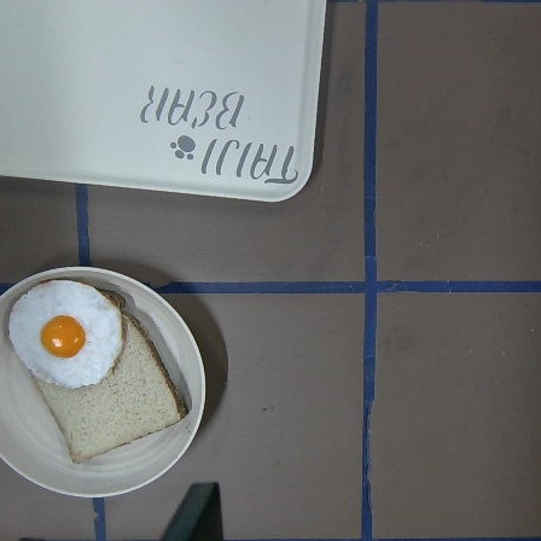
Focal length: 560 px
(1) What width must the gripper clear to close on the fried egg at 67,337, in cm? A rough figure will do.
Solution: 9 cm.
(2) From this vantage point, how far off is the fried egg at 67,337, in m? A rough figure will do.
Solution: 0.46 m.
